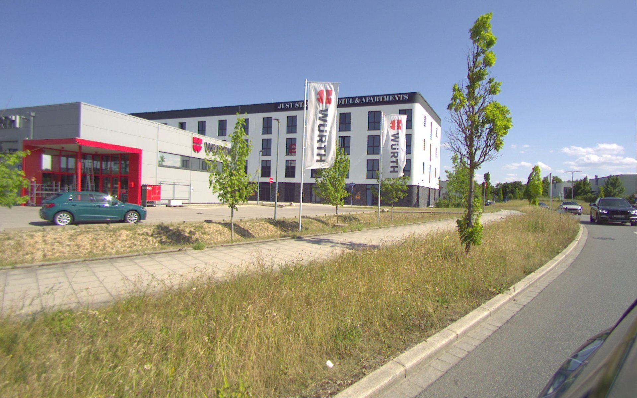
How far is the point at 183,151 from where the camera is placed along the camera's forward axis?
30.0m

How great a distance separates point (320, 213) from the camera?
88.4ft

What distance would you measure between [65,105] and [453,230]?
24862mm

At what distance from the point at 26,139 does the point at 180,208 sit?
10.7 m

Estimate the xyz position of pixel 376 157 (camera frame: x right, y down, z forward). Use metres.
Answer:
(8.28, -4.91, 44.16)

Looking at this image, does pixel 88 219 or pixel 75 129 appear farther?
pixel 75 129

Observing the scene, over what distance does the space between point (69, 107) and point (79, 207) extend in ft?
38.4

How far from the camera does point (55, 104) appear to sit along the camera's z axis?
72.6ft

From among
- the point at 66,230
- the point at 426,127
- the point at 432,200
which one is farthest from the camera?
the point at 432,200

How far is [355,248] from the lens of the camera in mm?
8287

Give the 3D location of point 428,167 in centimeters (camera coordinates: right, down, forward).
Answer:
(1666, -391, 4800)

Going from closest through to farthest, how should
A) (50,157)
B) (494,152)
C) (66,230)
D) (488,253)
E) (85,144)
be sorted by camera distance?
(488,253) < (494,152) < (66,230) < (85,144) < (50,157)

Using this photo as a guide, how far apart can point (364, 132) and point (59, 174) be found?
110 feet

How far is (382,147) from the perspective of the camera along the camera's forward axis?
2055 centimetres

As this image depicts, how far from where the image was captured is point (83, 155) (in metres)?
27.0

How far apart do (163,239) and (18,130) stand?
1850 cm

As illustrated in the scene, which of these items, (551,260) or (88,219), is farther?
(88,219)

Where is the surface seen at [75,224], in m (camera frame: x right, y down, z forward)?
(-10.47, 1.23, 14.41)

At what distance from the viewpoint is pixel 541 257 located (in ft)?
23.7

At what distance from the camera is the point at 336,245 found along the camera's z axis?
867cm

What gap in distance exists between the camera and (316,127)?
50.6 ft

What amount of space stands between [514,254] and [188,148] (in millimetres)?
29148

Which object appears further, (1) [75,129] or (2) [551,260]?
(1) [75,129]
